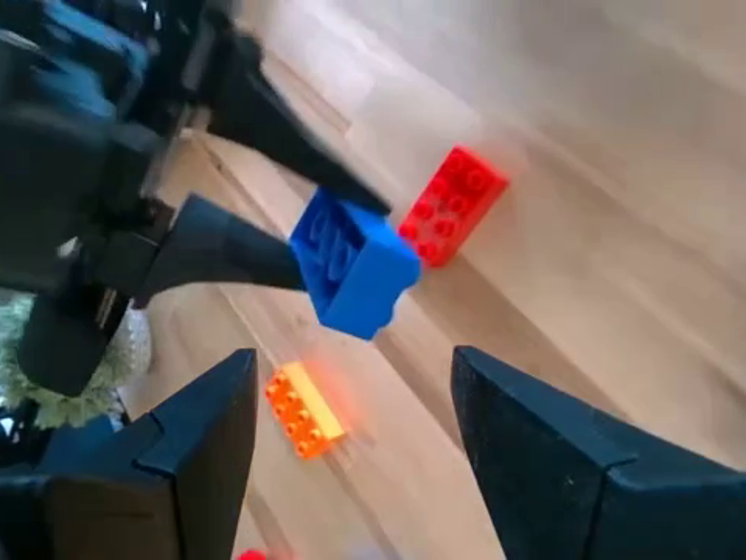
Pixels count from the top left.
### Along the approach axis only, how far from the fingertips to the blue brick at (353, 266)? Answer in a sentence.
Only counting the approach direction, the blue brick at (353, 266) is forward of the fingertip plane by 1.9 in.

